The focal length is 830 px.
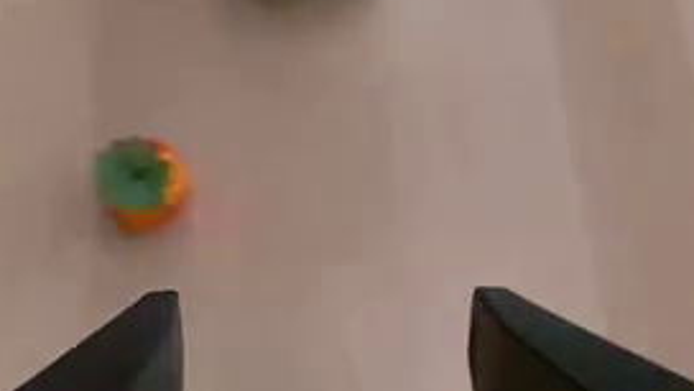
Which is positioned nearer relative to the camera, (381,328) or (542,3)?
(381,328)

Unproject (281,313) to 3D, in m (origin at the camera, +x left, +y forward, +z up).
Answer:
(0.025, 0.311, -0.044)

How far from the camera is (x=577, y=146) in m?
0.34

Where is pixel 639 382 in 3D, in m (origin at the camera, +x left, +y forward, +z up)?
(-0.027, 0.081, -0.017)

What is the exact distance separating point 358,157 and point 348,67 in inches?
1.57

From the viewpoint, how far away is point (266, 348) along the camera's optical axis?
306 mm

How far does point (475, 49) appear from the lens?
1.149 feet

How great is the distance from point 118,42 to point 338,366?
0.16m

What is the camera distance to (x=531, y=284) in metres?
0.32

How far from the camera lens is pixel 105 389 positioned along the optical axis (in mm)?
74

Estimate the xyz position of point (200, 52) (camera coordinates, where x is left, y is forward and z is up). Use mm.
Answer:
(63, 345, 60)

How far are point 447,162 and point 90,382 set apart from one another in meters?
0.27

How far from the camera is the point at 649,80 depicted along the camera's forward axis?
348 millimetres

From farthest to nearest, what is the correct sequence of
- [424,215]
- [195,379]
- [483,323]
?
[424,215] → [195,379] → [483,323]

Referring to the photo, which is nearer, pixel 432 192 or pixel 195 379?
pixel 195 379

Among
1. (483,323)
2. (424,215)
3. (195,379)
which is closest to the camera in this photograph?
(483,323)

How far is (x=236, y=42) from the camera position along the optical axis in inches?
13.69

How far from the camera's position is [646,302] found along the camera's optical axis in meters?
0.32

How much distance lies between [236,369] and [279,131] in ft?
0.32

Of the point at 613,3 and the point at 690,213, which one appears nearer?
the point at 690,213

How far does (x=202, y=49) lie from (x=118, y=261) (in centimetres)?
9.7

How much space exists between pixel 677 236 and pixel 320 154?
13.7 cm

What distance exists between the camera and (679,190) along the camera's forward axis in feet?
1.09
